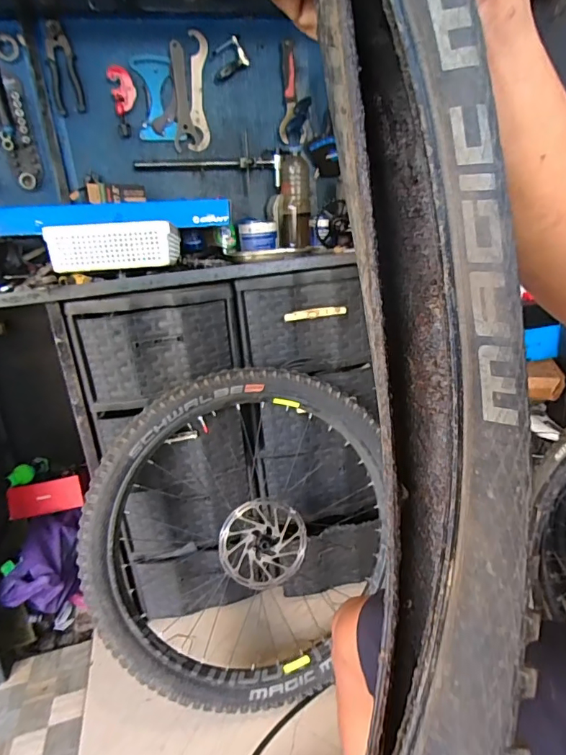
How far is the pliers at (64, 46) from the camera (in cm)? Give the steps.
Edge pixels: (47, 20), (66, 115)
Actual size across the view ≈ 23.3 cm
Size in pixels = √((66 − 47)² + (115 − 20)²) = 97 px
Focal length ≈ 470 px
Distance from the camera = focal length × actual size / size in pixels = 470 × 23.3 / 97 = 112.9 cm
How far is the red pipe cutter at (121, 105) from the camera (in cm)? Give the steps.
Edge pixels: (113, 64), (129, 137)
Actual size across the view ≈ 18.5 cm
Size in pixels = √((129 − 113)² + (137 − 64)²) = 75 px
Distance from the camera = focal length × actual size / size in pixels = 470 × 18.5 / 75 = 115.9 cm
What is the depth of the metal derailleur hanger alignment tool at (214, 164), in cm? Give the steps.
Edge pixels: (133, 161), (276, 176)
Actual size across the view ≈ 38.8 cm
Size in pixels = √((276 − 133)² + (176 − 161)²) = 144 px
Distance from the camera = focal length × actual size / size in pixels = 470 × 38.8 / 144 = 126.6 cm
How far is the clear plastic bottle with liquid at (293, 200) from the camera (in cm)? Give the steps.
Edge pixels: (294, 153), (294, 248)
Actual size across the view ≈ 26.1 cm
Size in pixels = 248 − 153 = 95 px
Distance from the camera = focal length × actual size / size in pixels = 470 × 26.1 / 95 = 129.1 cm
